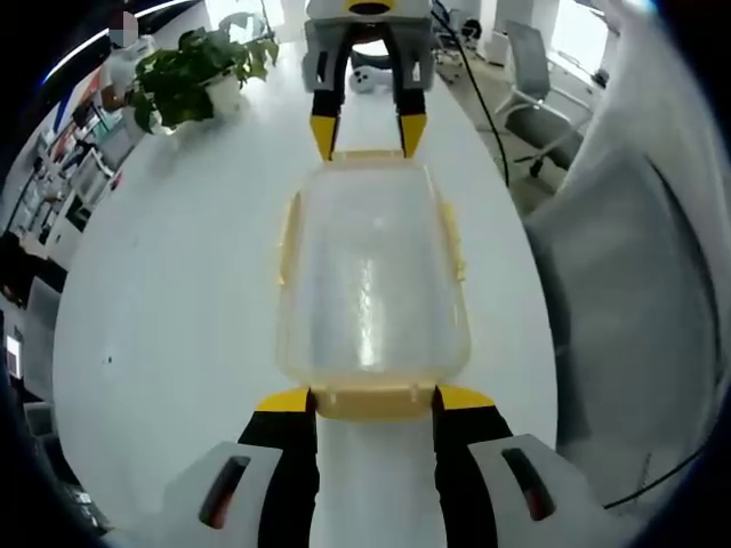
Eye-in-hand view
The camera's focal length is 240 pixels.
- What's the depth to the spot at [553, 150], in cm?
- approx. 71.8 cm
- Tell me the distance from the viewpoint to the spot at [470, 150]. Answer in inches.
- approx. 12.1 in
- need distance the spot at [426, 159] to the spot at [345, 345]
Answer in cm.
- approx. 25.7 cm
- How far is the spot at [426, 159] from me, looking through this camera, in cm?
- approx. 29.7 cm
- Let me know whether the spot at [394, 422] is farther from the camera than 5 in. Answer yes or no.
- yes
